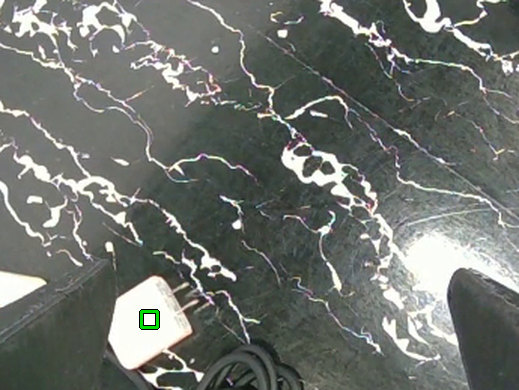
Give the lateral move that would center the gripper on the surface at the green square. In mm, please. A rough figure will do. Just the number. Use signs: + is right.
-84
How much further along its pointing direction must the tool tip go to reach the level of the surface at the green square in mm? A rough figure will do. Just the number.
95
